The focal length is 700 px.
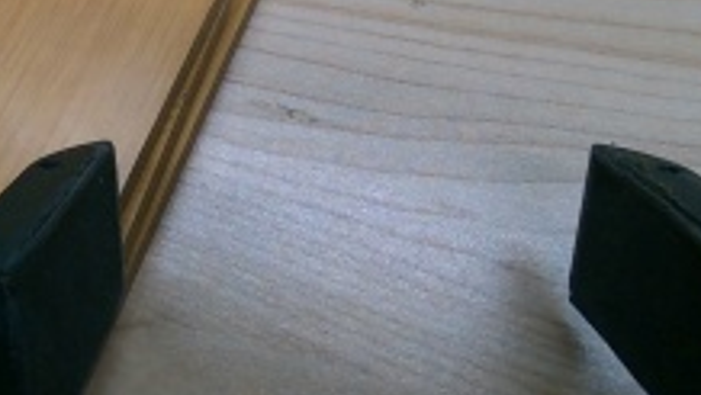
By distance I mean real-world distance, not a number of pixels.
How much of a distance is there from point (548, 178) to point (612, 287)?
36 mm

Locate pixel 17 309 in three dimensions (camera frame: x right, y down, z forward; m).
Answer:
(-0.031, 0.011, 0.063)

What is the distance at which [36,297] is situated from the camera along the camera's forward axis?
0.067 m

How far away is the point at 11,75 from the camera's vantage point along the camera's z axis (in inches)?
4.57

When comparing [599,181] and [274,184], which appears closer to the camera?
[599,181]

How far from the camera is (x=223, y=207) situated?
0.382 ft

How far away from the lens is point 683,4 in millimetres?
139

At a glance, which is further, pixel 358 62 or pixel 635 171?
pixel 358 62

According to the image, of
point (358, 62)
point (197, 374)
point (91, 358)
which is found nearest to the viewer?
point (91, 358)

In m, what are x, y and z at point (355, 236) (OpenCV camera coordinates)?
(0.000, 0.006, 0.116)

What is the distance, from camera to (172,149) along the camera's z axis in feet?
0.387

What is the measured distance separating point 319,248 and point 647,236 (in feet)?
0.166

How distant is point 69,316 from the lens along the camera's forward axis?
7.5cm

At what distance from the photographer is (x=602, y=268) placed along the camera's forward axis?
0.091 metres

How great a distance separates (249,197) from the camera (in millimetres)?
118

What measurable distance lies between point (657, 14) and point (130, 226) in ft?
0.347

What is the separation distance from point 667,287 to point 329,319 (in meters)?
0.049

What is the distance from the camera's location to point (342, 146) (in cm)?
12.3

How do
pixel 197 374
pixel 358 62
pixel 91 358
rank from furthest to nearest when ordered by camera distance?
pixel 358 62 → pixel 197 374 → pixel 91 358

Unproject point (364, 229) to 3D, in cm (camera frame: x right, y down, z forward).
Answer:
(0.2, 0.5, 11.6)

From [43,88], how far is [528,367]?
9.1 cm

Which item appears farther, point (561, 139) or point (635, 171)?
point (561, 139)

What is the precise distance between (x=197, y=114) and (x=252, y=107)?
0.033 ft
